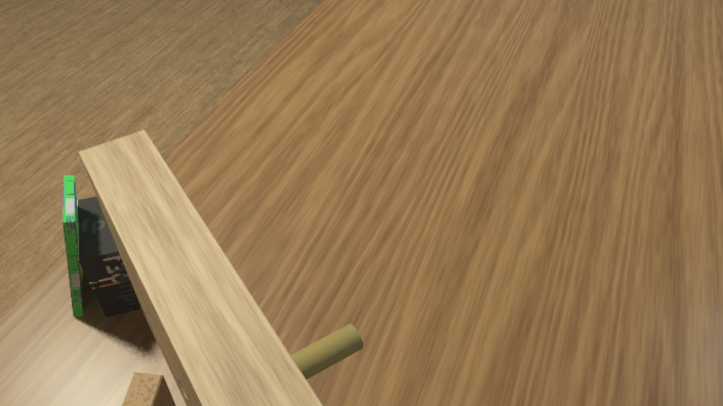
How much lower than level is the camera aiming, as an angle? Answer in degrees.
44°
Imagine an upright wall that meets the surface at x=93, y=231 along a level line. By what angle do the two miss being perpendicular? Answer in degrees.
0°
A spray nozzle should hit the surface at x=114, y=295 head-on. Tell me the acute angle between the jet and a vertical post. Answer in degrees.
90°
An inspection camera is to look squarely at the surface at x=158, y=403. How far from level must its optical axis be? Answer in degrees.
2°
